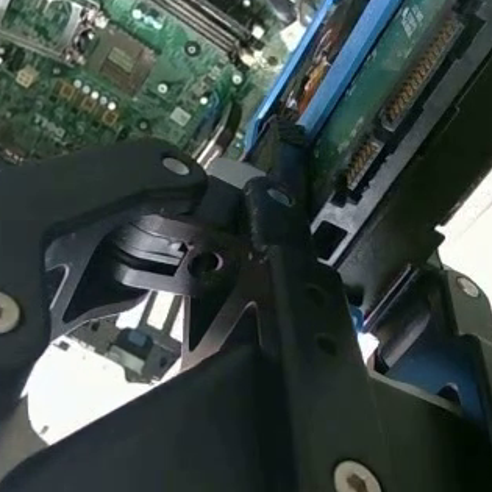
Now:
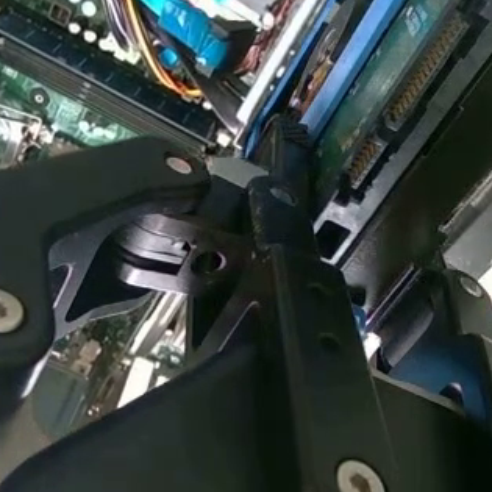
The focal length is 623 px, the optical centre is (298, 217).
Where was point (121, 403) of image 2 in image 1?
hidden
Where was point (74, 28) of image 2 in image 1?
out of view
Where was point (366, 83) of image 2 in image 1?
moved
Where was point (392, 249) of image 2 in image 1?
moved
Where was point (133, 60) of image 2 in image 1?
out of view
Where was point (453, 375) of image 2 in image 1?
on the gripper
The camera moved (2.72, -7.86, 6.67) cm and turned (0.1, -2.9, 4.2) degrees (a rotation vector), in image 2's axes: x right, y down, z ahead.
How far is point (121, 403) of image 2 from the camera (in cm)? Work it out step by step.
Same point in image 1: hidden, so can't triangulate
Depth by eye ≈ 44.2 cm
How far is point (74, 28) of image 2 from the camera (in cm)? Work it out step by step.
Same point in image 1: out of view, so can't triangulate
Depth by eye ≈ 33.3 cm
